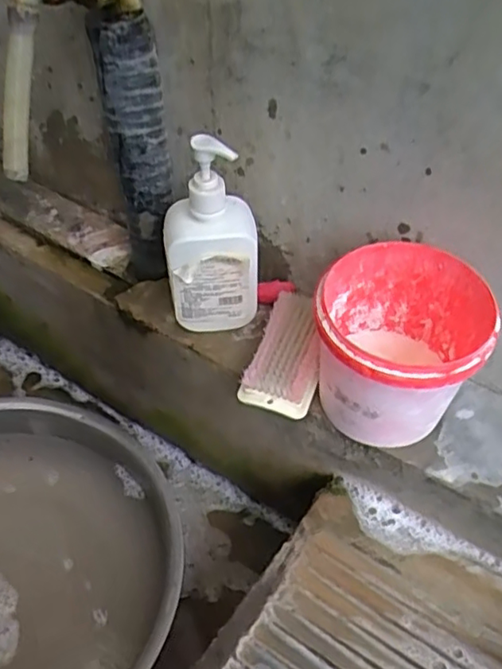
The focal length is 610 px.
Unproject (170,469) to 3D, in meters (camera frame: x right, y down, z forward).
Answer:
(-0.099, 0.167, 0.744)

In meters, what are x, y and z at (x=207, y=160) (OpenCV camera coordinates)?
(-0.035, -0.137, 0.484)

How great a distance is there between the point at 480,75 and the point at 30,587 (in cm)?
57.2

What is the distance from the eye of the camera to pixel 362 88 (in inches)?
18.19

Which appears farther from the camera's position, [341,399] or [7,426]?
[7,426]

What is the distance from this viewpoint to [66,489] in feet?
2.148

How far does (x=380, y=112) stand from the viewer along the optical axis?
0.466m

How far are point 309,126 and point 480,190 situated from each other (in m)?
0.144

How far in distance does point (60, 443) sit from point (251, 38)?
0.471 m

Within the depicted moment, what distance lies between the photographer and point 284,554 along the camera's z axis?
513mm

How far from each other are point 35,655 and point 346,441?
13.36 inches

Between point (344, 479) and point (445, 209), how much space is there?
0.261m

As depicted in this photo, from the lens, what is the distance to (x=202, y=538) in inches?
27.06

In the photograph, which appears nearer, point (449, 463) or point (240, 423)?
point (449, 463)

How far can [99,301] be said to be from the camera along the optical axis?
638 millimetres

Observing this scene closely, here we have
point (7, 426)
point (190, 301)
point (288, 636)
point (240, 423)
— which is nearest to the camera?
point (288, 636)

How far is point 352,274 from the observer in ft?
1.682

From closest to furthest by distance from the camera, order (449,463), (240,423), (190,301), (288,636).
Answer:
(288,636)
(449,463)
(190,301)
(240,423)

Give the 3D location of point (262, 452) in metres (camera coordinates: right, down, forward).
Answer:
(0.013, 0.125, 0.642)

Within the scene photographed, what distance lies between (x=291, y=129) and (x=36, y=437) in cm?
44.4

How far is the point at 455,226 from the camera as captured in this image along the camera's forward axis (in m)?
0.489

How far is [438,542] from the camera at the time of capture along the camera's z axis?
0.534 metres

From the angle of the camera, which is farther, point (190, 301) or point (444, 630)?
point (190, 301)
